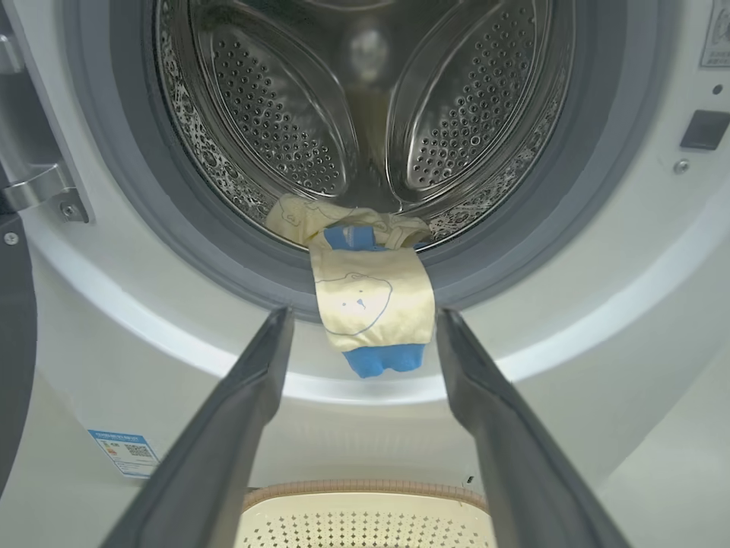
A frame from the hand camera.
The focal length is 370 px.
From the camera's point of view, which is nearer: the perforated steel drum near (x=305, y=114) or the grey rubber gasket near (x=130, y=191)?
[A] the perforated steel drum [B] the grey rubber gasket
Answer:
B
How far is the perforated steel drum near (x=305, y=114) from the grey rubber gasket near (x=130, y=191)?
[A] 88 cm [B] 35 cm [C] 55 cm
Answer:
B
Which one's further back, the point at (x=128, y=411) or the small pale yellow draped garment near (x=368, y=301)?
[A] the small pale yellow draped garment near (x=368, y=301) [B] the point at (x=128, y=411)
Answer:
B
